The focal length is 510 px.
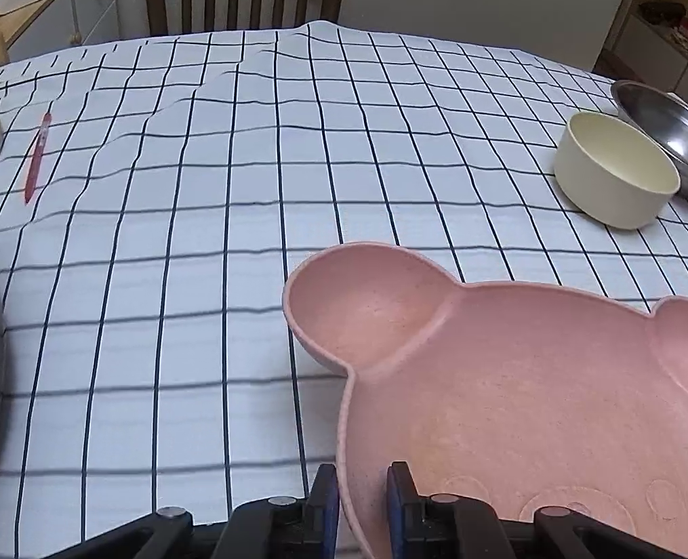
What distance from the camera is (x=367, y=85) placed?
1.594 ft

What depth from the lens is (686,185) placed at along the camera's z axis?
0.430 m

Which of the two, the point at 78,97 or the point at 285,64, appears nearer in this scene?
the point at 78,97

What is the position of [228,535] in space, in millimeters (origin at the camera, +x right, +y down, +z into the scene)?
(-21, 45, 80)

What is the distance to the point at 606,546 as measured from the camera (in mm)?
76

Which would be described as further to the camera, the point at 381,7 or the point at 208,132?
the point at 381,7

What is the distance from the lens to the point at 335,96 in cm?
46.5

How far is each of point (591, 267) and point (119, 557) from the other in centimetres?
37.0

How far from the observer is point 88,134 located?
400 millimetres

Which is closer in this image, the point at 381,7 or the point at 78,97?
the point at 78,97

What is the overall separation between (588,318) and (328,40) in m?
0.465

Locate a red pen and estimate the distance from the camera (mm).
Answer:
(37, 157), 374 mm

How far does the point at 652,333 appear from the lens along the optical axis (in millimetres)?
218

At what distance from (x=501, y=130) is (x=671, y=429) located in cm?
34.7

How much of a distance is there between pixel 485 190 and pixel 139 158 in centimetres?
27.8

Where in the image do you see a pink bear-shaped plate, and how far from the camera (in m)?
(539,404), 0.198 m

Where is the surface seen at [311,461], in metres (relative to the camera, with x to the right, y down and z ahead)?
(-0.017, 0.090, 0.241)

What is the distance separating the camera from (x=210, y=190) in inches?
14.24

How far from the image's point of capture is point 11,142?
390 millimetres
